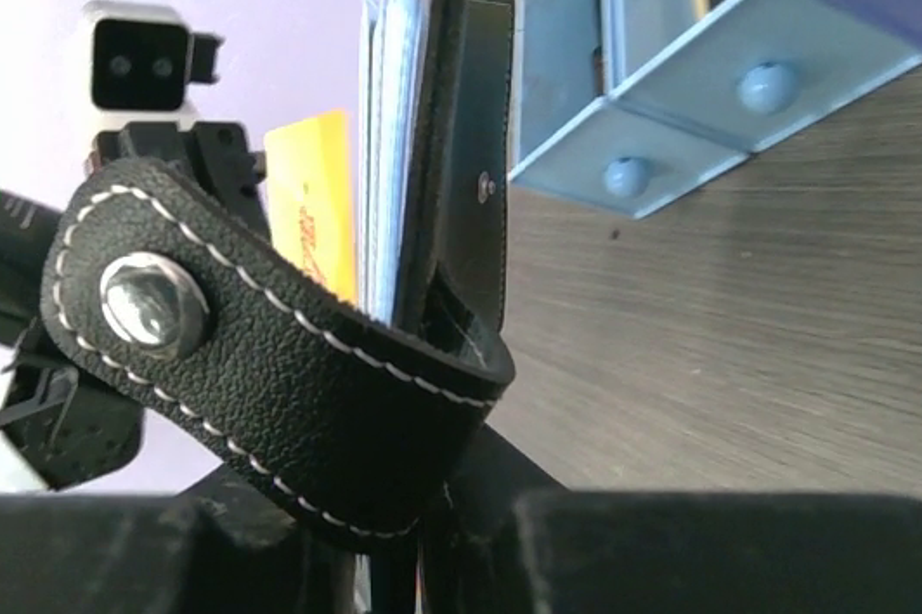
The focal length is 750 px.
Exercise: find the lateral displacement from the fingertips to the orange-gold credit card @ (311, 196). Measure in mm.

25 millimetres to the left

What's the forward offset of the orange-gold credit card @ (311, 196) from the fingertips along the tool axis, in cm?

7.8 centimetres

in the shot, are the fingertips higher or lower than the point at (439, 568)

higher

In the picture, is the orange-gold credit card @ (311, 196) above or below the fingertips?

above

